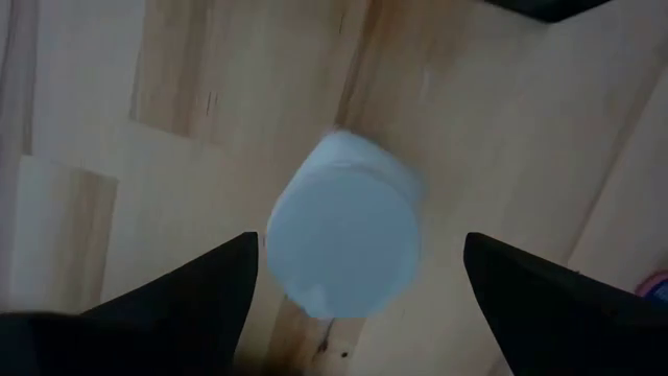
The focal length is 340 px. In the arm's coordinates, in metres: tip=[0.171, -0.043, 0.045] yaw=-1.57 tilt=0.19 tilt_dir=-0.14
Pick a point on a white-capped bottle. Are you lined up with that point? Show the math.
White-capped bottle: at (341, 249)
Spot straight below the gripper: (367, 250)
Offset right in the picture ≈ -0.009 m
Offset up in the picture ≈ 0.009 m
Picture right, in the arm's axes = (cos(yaw), sin(yaw)) = (cos(-1.57), sin(-1.57)) = (0.001, -1.000)
Picture up, in the arm's axes = (-sin(yaw), cos(yaw)) = (1.000, 0.001)
Move = offset right * picture right + offset up * picture up = -0.009 * (0.001, -1.000) + 0.009 * (1.000, 0.001) = (0.009, 0.009) m
New position = tip + move = (0.171, -0.043) + (0.009, 0.009) = (0.180, -0.034) m
Distance to move = sqrt(0.009^2 + 0.009^2) = 0.013 m
Lined up (within 0.02 m)? 0.013 < 0.02, so yes
